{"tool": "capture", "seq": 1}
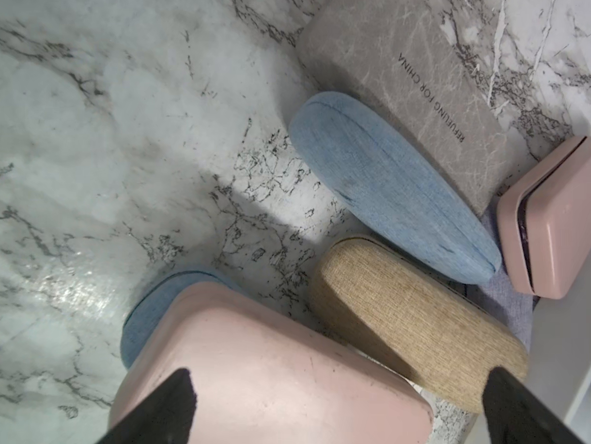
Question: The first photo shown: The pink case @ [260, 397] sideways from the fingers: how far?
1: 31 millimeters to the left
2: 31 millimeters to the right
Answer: 1

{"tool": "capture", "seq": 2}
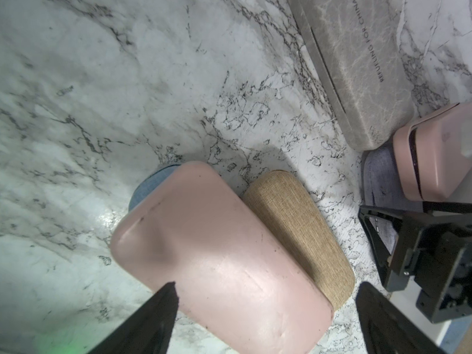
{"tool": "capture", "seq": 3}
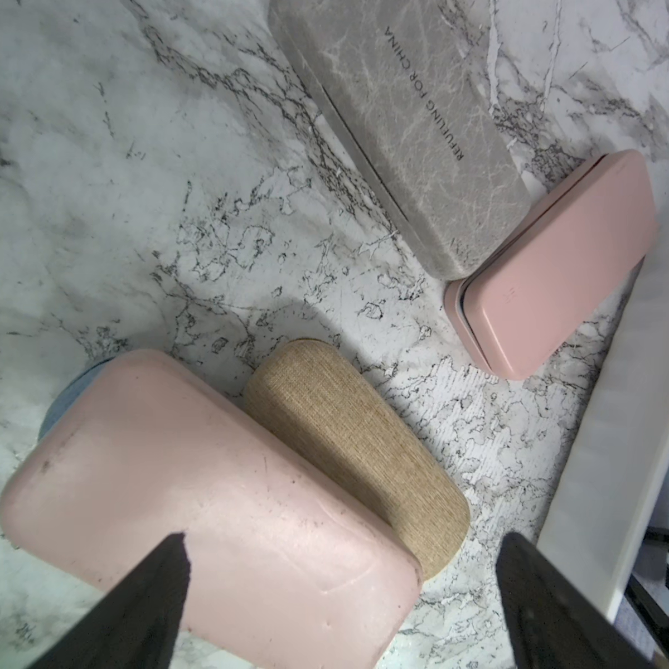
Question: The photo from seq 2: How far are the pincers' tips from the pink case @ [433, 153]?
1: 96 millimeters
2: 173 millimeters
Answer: 2

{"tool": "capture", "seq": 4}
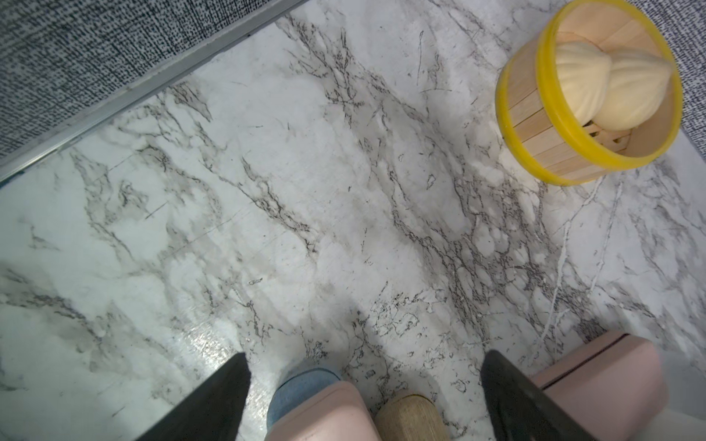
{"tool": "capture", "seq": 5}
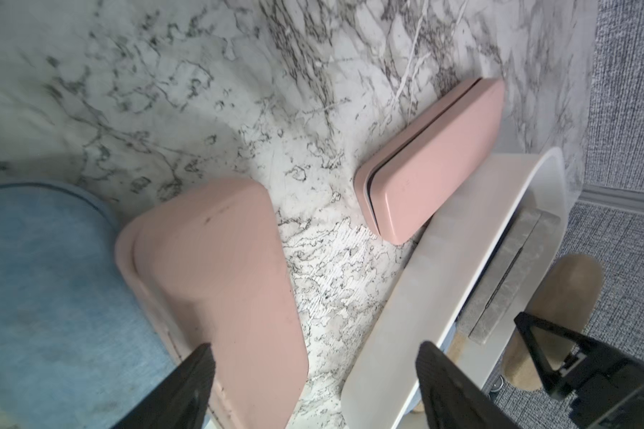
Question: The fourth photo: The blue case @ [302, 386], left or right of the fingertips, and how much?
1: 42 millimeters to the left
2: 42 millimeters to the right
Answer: 1

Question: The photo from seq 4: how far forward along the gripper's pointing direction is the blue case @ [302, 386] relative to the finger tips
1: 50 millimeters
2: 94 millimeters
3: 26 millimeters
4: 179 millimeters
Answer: 1

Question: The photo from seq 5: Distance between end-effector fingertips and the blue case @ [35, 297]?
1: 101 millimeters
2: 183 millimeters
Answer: 1

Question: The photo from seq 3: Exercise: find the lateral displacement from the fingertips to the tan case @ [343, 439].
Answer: 5 millimeters to the right

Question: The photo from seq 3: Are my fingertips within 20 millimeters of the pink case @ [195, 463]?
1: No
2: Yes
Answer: 1

